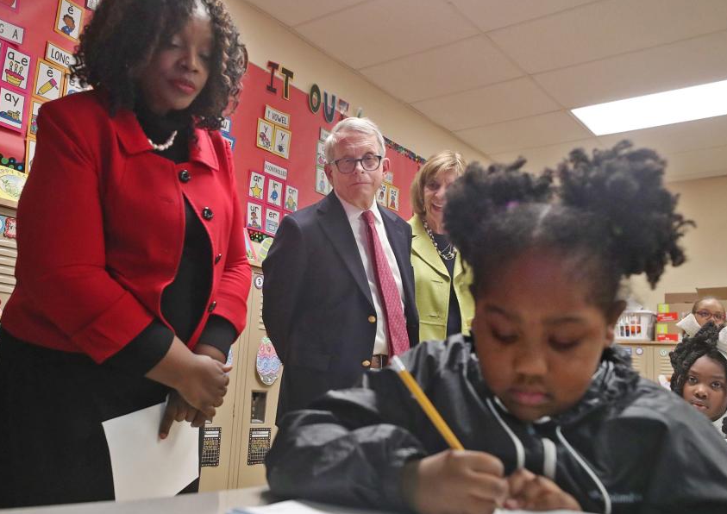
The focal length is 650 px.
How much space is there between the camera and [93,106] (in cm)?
111

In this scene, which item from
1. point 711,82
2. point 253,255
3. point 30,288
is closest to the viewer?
point 30,288

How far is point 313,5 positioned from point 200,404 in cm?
304

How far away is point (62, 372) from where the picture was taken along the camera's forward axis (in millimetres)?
1011

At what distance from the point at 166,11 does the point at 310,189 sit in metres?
2.82

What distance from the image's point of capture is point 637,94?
14.9ft

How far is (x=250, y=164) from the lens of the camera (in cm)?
356

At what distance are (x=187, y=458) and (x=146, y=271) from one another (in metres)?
0.32

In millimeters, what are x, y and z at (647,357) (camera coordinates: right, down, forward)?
(2501, 887, 5779)

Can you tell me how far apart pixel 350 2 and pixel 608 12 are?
4.57 ft

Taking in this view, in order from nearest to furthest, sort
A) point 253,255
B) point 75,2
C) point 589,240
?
point 589,240
point 75,2
point 253,255

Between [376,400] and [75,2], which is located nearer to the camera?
[376,400]

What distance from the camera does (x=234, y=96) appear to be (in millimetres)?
1338

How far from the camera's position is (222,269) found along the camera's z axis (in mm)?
1268

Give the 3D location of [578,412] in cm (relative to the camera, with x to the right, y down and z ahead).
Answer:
(25, 18, 75)

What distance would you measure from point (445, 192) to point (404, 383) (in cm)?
29

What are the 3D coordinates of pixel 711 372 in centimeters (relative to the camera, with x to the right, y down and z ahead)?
(132, 44, 249)

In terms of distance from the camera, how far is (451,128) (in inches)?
211

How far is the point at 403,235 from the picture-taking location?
1.96 metres

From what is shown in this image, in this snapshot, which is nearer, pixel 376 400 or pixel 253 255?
pixel 376 400

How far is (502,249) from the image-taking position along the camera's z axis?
2.68 ft

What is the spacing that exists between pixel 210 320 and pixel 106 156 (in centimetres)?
34

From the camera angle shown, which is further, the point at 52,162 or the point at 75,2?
the point at 75,2
